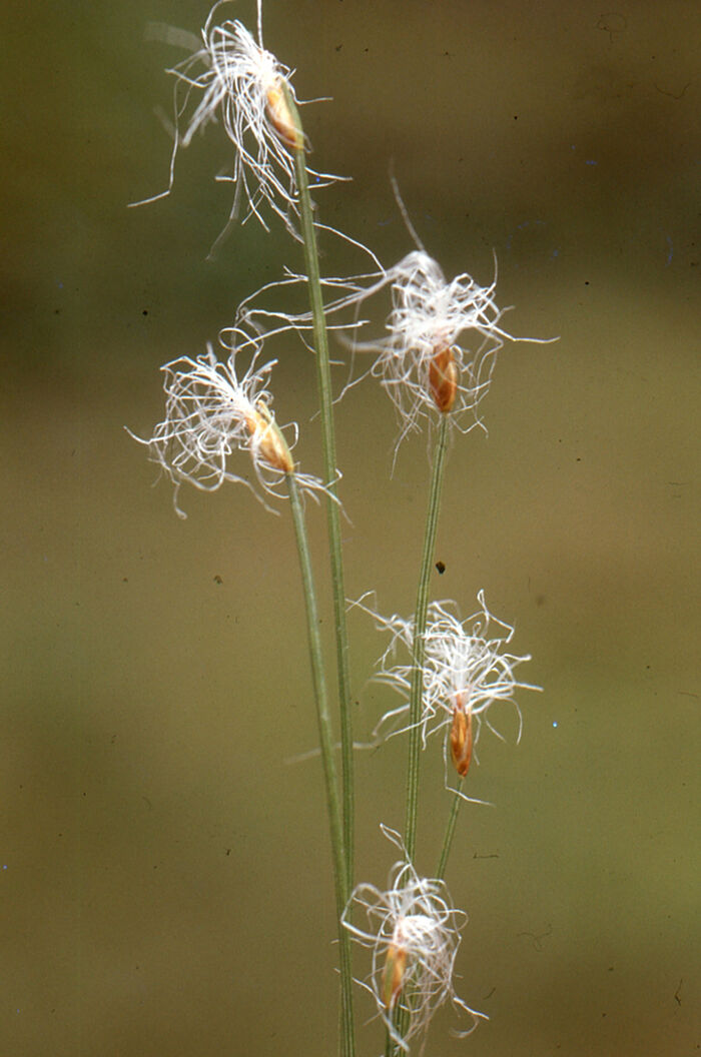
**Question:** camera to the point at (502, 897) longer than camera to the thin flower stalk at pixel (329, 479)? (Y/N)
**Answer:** Y

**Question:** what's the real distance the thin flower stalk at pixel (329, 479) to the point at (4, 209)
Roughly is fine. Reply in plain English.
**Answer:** The thin flower stalk at pixel (329, 479) and the point at (4, 209) sit about 6 centimetres from each other.

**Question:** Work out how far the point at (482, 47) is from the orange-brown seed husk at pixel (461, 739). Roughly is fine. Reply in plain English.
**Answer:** The 3D distance between the point at (482, 47) and the orange-brown seed husk at pixel (461, 739) comes to 7 centimetres.

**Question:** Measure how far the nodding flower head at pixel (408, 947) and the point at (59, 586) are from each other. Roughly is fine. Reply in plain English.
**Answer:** A straight line from the nodding flower head at pixel (408, 947) to the point at (59, 586) would be 6 centimetres long.

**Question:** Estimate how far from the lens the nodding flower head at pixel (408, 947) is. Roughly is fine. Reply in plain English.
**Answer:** By my estimate, the nodding flower head at pixel (408, 947) is 12 centimetres from the camera.

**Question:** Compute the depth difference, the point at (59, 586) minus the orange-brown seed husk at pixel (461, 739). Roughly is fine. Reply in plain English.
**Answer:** Taking the orange-brown seed husk at pixel (461, 739) as the reference, the point at (59, 586) is farther away by 4 centimetres.

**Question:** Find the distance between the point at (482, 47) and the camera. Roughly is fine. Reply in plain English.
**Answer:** The distance between the lens and the point at (482, 47) is 15 centimetres.

